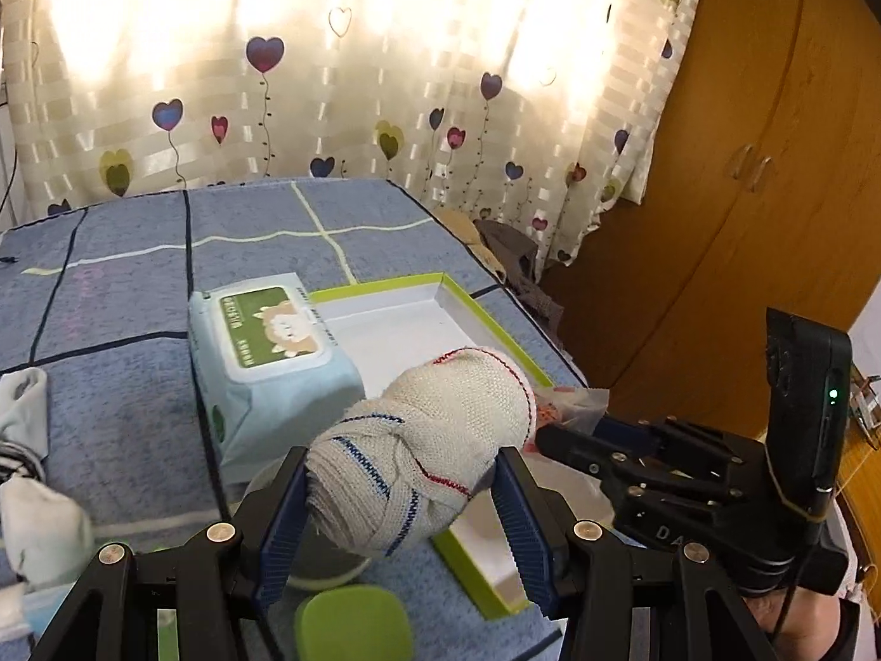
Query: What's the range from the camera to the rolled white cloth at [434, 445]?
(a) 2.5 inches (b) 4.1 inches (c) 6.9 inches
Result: (b) 4.1 inches
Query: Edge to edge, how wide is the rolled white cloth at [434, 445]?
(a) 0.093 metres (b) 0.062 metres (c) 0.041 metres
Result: (c) 0.041 metres
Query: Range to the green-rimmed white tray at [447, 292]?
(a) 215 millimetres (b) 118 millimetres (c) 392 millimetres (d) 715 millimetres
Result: (c) 392 millimetres
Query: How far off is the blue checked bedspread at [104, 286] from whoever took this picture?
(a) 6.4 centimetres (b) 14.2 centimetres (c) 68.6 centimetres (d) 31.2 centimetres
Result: (d) 31.2 centimetres
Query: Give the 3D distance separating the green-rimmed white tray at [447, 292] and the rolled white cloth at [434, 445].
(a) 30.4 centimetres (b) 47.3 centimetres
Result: (a) 30.4 centimetres
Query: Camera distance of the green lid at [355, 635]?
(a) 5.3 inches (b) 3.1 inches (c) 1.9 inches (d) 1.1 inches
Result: (a) 5.3 inches
